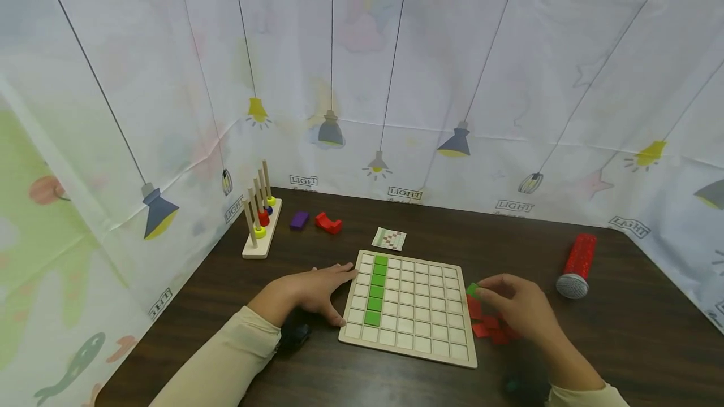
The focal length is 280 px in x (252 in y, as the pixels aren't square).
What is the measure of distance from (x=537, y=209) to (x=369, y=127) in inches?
19.77

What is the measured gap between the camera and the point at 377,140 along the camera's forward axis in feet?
2.197

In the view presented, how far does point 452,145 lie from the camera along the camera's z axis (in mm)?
646

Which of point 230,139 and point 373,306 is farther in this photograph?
point 230,139

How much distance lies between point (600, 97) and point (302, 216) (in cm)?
67.8

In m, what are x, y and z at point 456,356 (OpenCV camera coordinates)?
(0.164, 0.267, 0.440)

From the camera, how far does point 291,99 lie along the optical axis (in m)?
0.650

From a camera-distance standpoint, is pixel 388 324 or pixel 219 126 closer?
pixel 388 324

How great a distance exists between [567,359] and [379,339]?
253 millimetres

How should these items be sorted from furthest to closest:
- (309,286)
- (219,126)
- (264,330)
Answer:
(219,126) → (309,286) → (264,330)

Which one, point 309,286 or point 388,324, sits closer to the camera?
point 309,286

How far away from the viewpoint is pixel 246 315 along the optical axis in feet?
1.271

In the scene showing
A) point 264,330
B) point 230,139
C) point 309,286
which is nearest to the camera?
point 264,330

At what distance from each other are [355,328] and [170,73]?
19.94 inches

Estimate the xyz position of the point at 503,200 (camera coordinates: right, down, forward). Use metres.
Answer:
(0.397, -0.012, 0.730)

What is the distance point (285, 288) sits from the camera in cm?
41.5

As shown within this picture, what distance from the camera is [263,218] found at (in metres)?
0.661

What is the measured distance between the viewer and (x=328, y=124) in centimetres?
67.8

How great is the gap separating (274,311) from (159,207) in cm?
24.2

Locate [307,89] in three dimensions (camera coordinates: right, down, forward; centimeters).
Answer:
(-10.2, -28.8, 62.8)

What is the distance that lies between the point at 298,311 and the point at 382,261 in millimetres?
212

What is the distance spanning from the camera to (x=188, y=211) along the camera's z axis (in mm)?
492

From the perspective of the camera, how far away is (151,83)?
343mm
